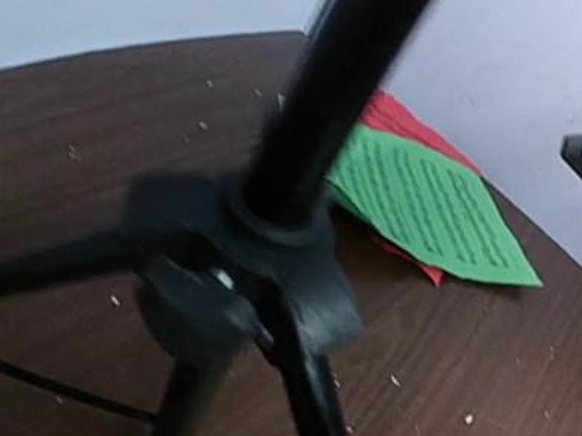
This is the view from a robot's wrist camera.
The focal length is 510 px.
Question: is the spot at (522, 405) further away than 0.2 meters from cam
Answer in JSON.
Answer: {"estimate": true}

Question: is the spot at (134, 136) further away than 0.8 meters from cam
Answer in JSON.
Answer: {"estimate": false}

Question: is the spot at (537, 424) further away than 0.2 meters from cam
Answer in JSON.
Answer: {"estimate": true}

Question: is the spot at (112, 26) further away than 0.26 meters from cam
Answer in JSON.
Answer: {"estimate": true}

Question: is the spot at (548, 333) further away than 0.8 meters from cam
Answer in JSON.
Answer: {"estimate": false}

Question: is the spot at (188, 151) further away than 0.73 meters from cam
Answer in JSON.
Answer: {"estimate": false}

